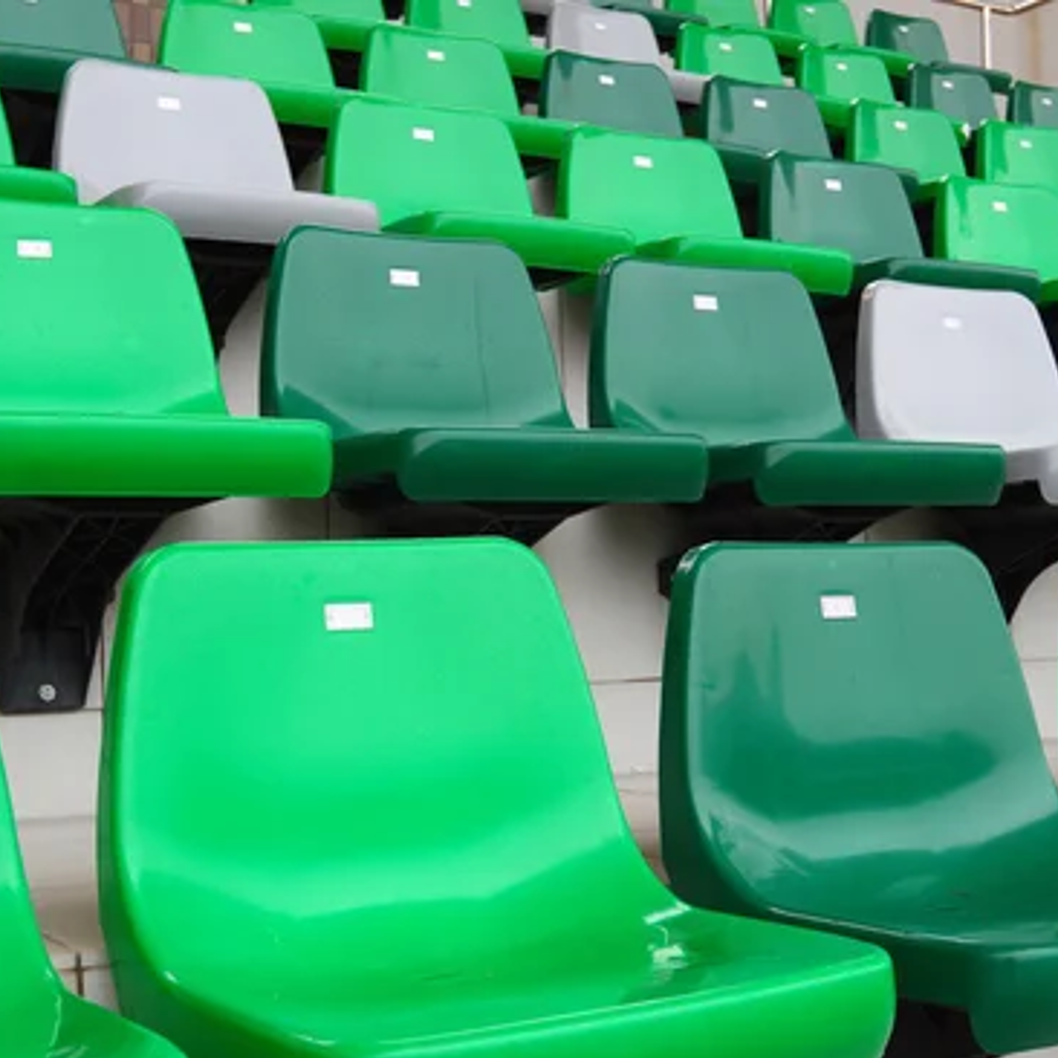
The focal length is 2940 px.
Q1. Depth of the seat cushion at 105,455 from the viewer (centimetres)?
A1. ~251.5 cm

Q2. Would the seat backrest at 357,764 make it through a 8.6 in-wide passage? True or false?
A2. false

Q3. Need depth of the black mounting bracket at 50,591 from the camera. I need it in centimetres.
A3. ~266.0 cm

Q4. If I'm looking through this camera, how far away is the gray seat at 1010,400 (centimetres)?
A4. ~352.1 cm

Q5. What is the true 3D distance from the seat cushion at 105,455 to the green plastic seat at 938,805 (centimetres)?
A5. ~76.4 cm

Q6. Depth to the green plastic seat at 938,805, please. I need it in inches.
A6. ~96.4 in

